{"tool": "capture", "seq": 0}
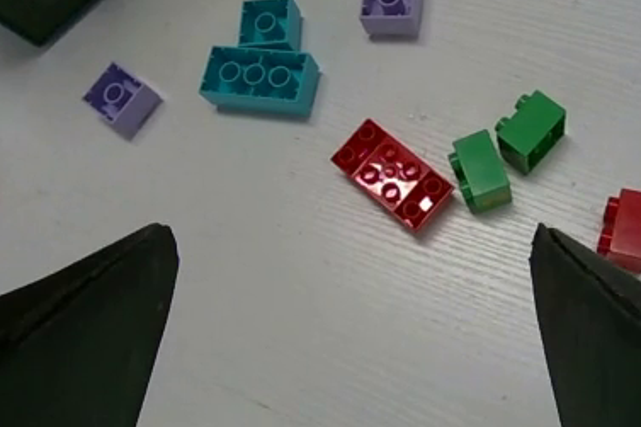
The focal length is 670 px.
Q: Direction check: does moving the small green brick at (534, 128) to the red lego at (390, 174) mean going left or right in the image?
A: left
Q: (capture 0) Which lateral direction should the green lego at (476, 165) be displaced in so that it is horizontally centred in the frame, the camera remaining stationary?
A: left
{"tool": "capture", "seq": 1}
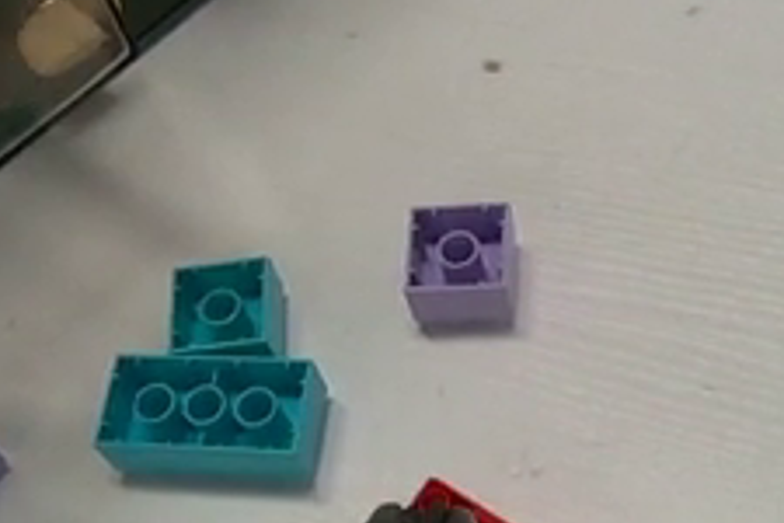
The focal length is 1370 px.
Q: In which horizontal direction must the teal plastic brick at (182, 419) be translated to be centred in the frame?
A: right
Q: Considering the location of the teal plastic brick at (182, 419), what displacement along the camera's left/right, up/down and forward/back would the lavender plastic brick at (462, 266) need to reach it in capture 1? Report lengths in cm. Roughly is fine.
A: 8 to the left, 5 down and 0 back
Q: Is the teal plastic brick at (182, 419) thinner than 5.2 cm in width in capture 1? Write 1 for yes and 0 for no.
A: 1
